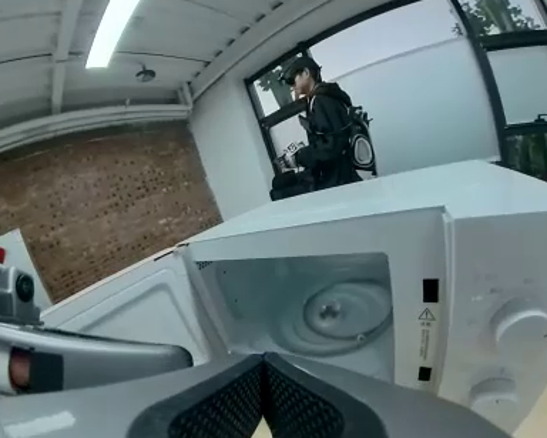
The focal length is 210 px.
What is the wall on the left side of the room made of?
Brown brick

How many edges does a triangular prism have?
Nine edges

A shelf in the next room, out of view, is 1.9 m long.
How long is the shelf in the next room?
The shelf in the next room is 1.9 m long.

Work out how far the spot seen at (346, 308) is from the camera's viewpoint. [mm] Digits only.
362

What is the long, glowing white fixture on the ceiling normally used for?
It is used to light up the room.

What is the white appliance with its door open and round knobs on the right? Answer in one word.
Microwave

